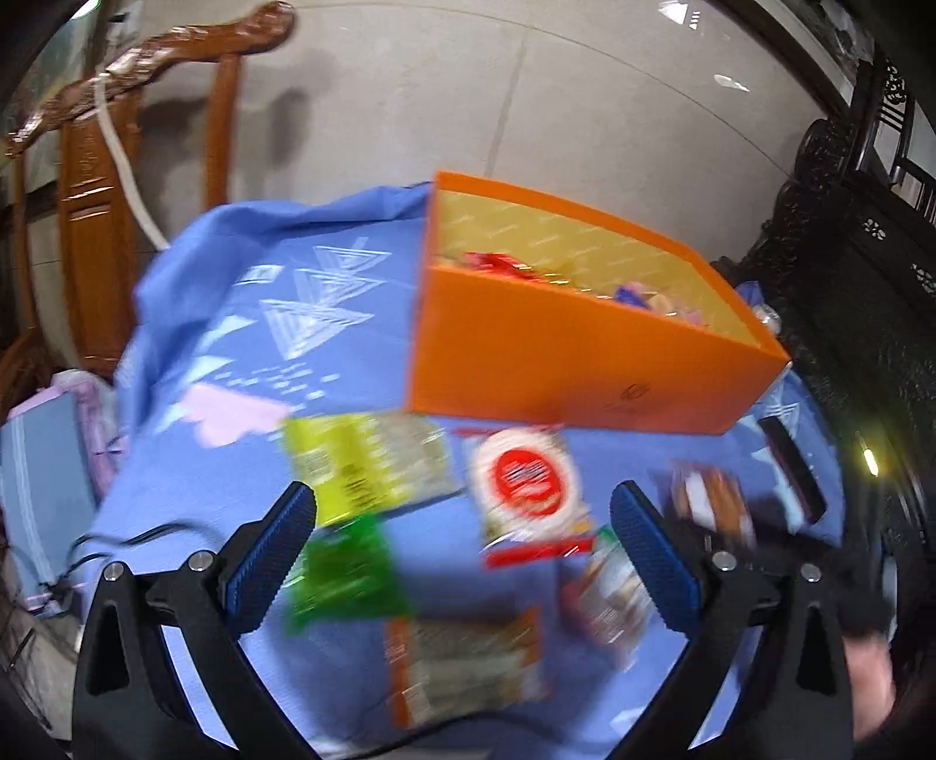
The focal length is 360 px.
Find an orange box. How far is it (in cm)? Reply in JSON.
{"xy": [502, 346], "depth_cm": 20.6}
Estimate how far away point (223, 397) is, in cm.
22.2
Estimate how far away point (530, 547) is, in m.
0.19
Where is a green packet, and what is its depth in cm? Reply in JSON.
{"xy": [365, 463], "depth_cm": 19.0}
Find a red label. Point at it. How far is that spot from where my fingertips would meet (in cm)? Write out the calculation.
Where the fingertips would meet: at (462, 479), depth ≈ 13.1 cm
Red label: at (527, 484), depth ≈ 21.3 cm
Ahead = object depth - fingertip depth = 21.3 - 13.1 = 8.2 cm
Right of the fingertips ≈ 4.0 cm
Down from the fingertips ≈ 2.6 cm
Distance = √(ahead² + right² + down²) = √(8.2² + 4.0² + 2.6²) = 9.5 cm
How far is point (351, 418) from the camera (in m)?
0.21
